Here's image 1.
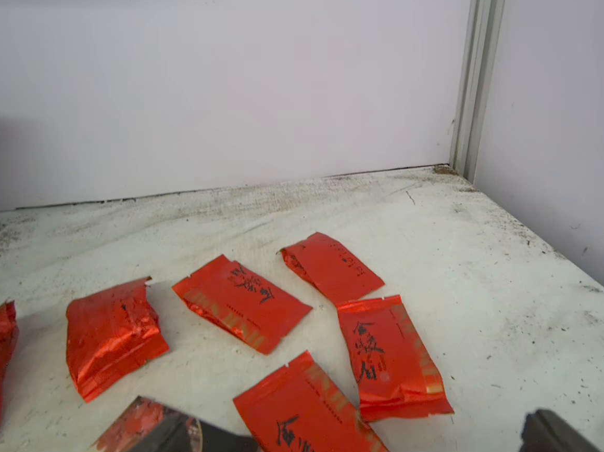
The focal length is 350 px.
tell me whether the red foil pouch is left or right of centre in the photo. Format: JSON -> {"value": "right"}
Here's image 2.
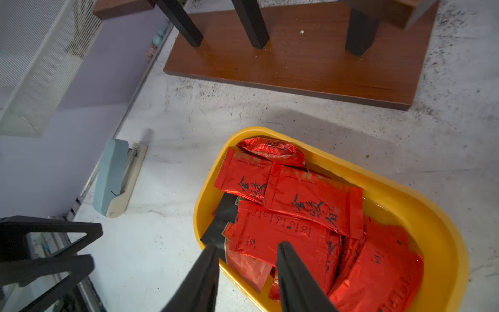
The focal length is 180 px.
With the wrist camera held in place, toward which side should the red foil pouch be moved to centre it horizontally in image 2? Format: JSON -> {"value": "left"}
